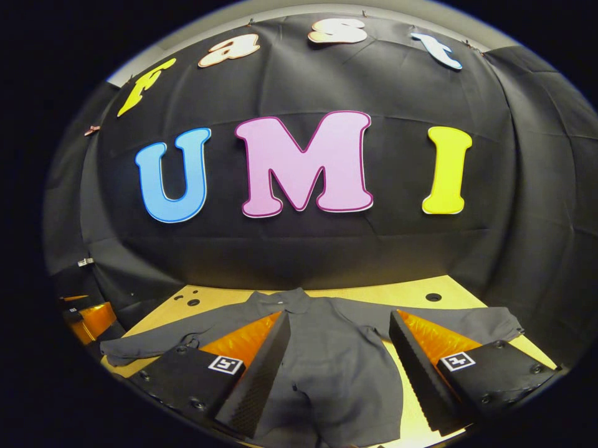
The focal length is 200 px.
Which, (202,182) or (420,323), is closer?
(420,323)

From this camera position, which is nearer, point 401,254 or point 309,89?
point 309,89

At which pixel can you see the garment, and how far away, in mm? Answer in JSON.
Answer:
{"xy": [332, 354], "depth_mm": 341}

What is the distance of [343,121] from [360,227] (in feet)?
1.180

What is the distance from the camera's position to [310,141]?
503 mm

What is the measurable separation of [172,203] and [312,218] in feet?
1.543

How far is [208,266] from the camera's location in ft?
2.200

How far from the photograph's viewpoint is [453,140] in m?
0.443

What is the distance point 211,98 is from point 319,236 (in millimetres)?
621

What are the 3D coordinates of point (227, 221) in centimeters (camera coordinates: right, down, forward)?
(-22.9, -1.1, 61.1)

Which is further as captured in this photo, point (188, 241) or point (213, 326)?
point (188, 241)

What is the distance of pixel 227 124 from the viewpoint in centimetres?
50.3

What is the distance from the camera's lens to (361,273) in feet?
2.086

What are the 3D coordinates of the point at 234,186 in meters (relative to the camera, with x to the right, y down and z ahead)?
(-0.195, -0.126, 0.567)

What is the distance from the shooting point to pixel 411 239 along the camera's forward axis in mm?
573

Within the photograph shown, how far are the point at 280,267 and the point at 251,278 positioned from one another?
0.413 ft

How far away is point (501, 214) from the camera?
0.479 meters

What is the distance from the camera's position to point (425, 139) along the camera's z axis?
464mm
